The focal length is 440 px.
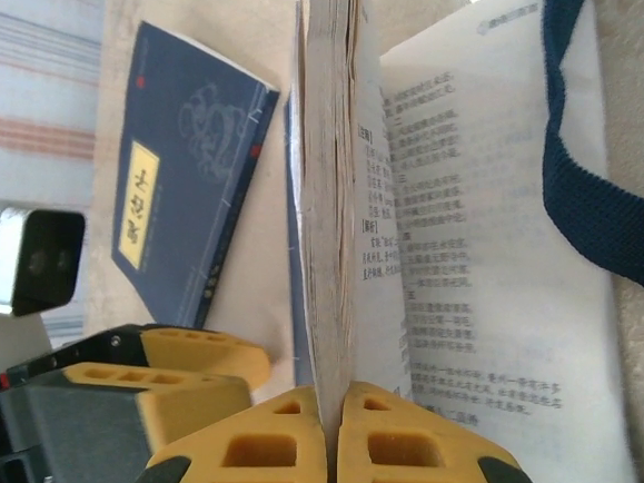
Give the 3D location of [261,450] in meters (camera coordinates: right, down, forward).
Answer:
(-0.010, 0.035, 0.072)

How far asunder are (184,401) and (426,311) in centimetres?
8.7

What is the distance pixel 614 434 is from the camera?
0.366 feet

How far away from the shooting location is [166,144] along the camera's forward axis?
11.39 inches

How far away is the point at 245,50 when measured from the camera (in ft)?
0.823

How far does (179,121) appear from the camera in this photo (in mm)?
275

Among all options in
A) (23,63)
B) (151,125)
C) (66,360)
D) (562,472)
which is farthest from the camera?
(23,63)

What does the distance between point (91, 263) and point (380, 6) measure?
1.415 ft

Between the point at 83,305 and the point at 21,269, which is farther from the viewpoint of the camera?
the point at 83,305

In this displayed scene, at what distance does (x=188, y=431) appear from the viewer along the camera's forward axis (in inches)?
5.48

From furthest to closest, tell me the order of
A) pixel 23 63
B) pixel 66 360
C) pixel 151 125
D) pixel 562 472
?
pixel 23 63
pixel 151 125
pixel 66 360
pixel 562 472

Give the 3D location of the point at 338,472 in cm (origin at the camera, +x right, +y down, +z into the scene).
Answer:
(0.2, 3.2, 6.0)

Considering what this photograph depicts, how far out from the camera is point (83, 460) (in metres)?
0.134

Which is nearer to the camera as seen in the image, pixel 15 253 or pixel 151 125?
pixel 15 253

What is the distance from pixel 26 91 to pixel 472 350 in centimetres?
52.9

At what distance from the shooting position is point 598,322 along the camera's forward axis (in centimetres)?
11.5

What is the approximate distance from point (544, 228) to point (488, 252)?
19 mm

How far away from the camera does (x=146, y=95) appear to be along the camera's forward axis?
30.1 cm

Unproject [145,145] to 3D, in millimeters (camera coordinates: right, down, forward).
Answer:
(-124, -68, 310)

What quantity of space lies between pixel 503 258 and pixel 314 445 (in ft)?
0.308

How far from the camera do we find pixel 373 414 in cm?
7.6

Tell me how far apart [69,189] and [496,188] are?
0.519m
